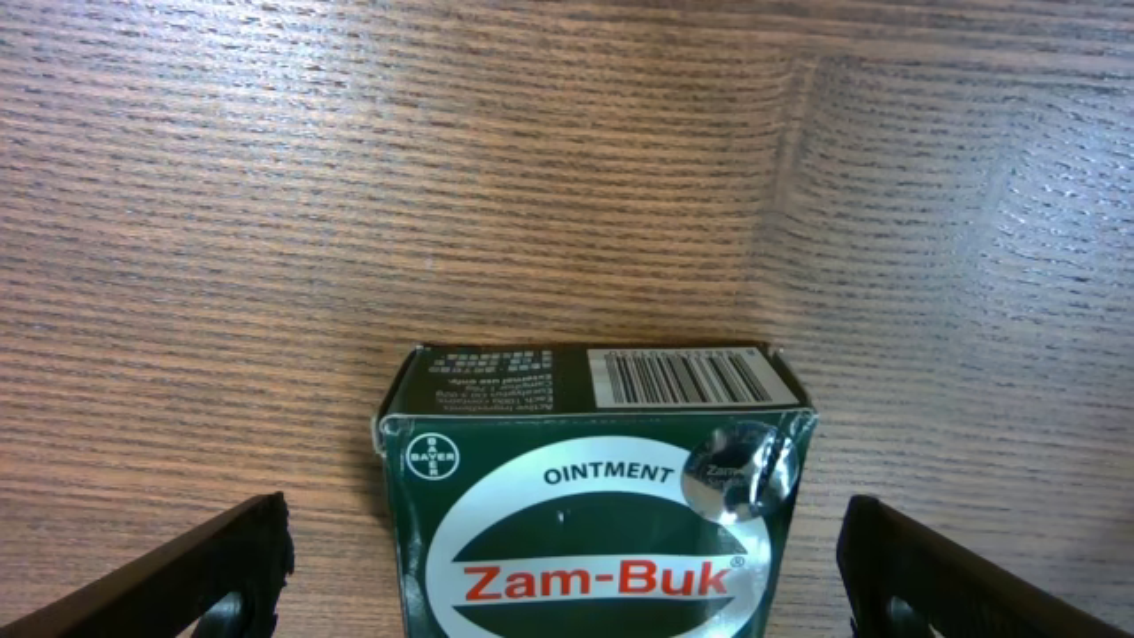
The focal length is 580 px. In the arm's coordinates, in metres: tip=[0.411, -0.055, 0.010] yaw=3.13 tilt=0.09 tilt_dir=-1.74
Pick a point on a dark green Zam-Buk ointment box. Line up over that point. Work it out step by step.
Dark green Zam-Buk ointment box: at (594, 497)
Where the gripper would land: (563, 524)
Gap right in the image: about 0.004 m
Gap up in the image: about 0.009 m
Image right, in the arm's axes = (cos(yaw), sin(yaw)) = (cos(3.13), sin(3.13)) = (-1.000, 0.012)
Image up, in the arm's axes = (-sin(yaw), cos(yaw)) = (-0.012, -1.000)
Move = gap right * image right + gap up * image up = 0.004 * (-1.000, 0.012) + 0.009 * (-0.012, -1.000) = (-0.004, -0.009) m
New position = tip + move = (0.411, -0.055) + (-0.004, -0.009) = (0.407, -0.064) m
Distance to move = sqrt((-0.004)^2 + (-0.009)^2) = 0.010 m
Lined up already (within 0.02 m)? 0.010 < 0.02, so yes
